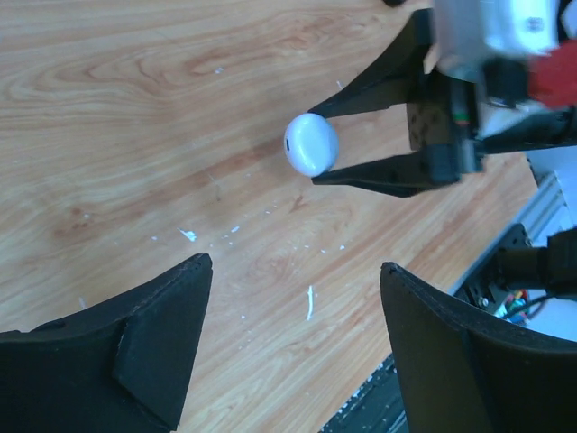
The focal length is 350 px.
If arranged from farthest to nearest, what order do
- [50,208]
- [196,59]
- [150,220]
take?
[196,59] > [150,220] > [50,208]

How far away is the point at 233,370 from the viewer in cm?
30.3

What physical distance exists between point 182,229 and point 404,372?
22.9 centimetres

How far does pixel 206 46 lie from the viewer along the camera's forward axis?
0.330 metres

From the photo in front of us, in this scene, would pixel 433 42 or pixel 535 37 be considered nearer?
pixel 535 37

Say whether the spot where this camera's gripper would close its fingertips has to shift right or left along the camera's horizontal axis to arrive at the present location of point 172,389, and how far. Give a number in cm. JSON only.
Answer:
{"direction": "left", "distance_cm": 3.6}

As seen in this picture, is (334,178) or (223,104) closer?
(334,178)

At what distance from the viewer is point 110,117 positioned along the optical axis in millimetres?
277

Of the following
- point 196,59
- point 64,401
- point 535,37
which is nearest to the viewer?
point 64,401

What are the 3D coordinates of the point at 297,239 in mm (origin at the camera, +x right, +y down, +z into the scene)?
(4, 20, 356)

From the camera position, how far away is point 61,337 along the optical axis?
5.9 centimetres

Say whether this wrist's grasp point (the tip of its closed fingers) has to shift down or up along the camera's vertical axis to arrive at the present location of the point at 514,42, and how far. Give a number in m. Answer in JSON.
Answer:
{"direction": "up", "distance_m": 0.081}

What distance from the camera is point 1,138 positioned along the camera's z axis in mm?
238

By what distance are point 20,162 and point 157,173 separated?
3.60 inches

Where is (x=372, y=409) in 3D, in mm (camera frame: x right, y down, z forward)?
(85, 205, 378)

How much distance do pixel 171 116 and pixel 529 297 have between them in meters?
0.585

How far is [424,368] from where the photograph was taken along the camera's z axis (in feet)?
0.305

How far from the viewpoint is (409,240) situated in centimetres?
44.6

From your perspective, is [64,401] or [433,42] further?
[433,42]

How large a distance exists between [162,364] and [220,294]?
8.31 inches

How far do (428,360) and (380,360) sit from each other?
1.094 feet

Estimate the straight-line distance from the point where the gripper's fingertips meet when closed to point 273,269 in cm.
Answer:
19.1

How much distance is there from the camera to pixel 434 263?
466 millimetres

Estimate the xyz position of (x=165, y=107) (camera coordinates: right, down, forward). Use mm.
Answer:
(-111, -96, 302)

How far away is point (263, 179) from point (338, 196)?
0.093 m

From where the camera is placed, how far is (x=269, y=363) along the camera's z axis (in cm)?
32.1

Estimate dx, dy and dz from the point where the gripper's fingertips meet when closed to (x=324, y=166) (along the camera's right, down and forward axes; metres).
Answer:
(0.024, -0.059, 0.123)
